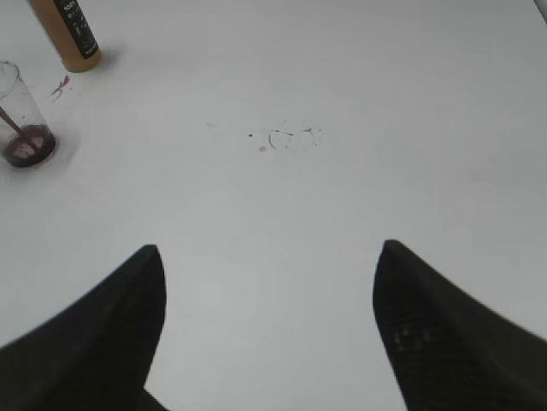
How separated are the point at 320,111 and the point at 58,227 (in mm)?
291

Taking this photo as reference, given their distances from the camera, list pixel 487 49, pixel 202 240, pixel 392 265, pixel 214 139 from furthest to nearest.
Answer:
pixel 487 49
pixel 214 139
pixel 202 240
pixel 392 265

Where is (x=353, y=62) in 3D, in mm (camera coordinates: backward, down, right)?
(-506, -153, 94)

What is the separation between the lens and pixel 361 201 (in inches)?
15.40

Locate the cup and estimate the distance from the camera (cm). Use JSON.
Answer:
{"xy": [21, 116], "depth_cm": 41.1}

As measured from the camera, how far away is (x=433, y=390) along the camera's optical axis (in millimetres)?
87

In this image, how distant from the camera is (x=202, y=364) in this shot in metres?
0.32

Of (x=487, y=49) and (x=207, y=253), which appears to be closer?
(x=207, y=253)

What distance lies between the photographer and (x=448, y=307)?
0.279 feet

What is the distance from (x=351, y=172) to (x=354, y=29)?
0.23 meters

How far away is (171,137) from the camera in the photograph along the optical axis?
46.1 centimetres

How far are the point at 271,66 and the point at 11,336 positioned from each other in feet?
1.26

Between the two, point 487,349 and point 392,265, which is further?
point 392,265

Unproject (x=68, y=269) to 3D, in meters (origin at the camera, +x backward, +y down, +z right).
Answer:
(-0.378, 0.071, -0.185)

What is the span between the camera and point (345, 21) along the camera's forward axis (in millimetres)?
556

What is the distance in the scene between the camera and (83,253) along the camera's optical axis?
38.5 cm

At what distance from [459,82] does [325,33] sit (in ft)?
0.59

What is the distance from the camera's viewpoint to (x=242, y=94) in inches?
19.35
